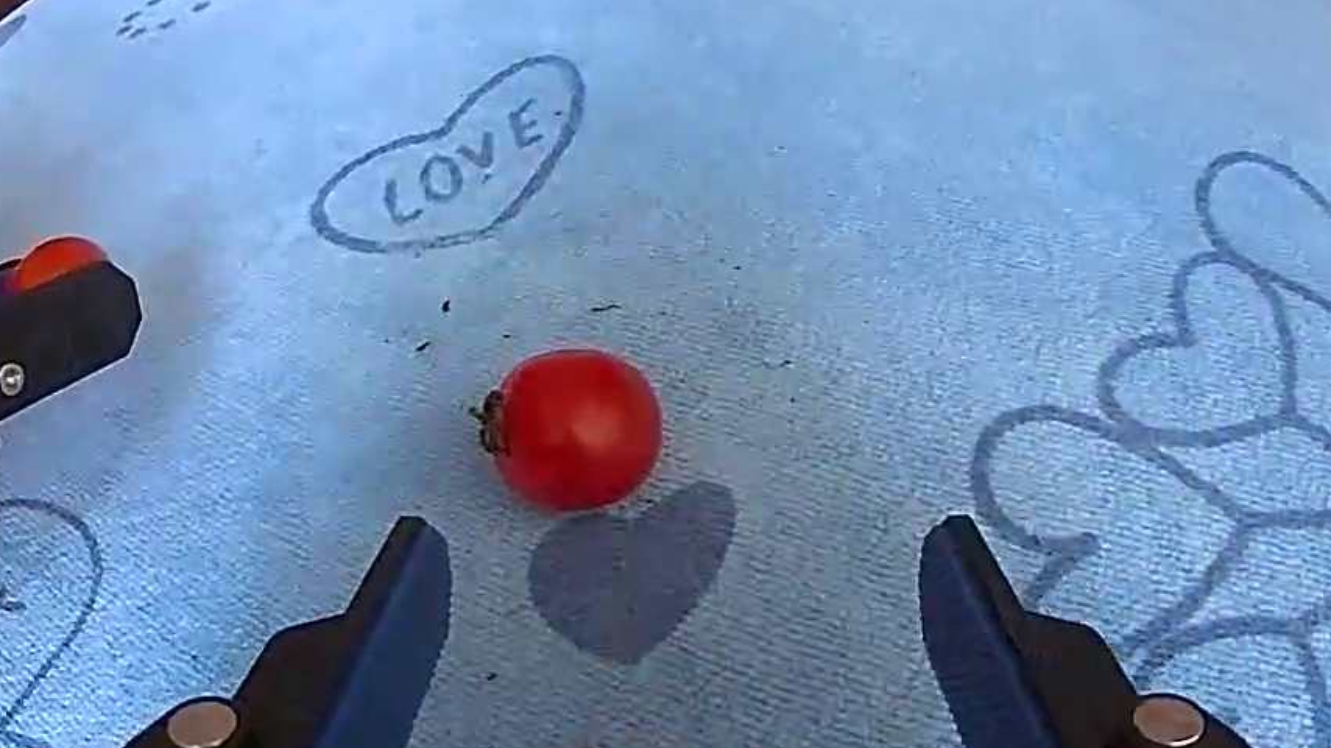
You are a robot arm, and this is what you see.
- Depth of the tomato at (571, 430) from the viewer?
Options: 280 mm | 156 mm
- 156 mm
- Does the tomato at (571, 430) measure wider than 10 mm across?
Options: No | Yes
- Yes
